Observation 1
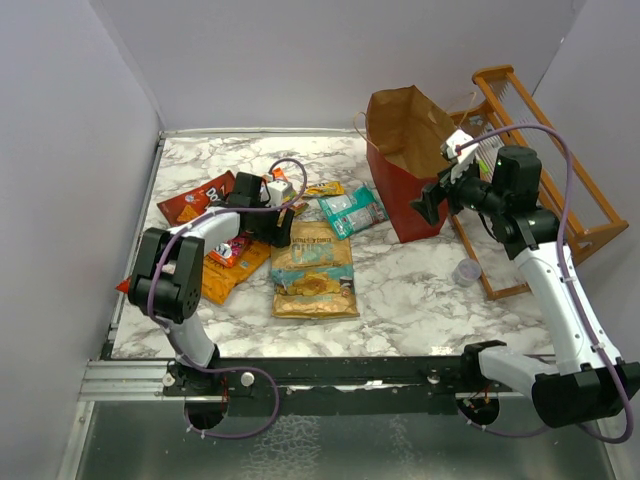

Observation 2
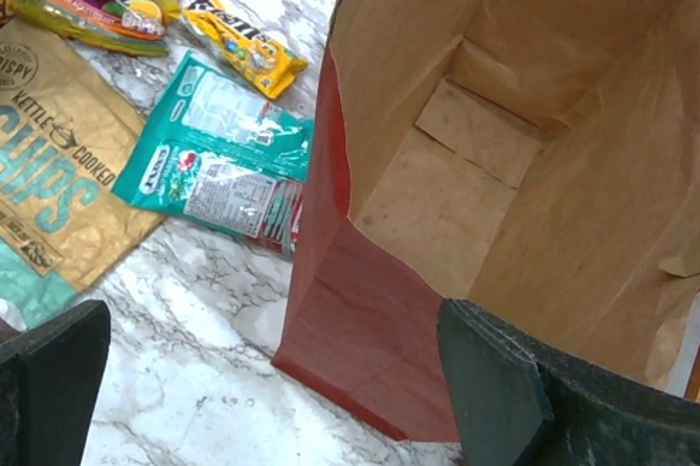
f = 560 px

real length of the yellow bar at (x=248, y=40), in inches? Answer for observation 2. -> 4.6 inches
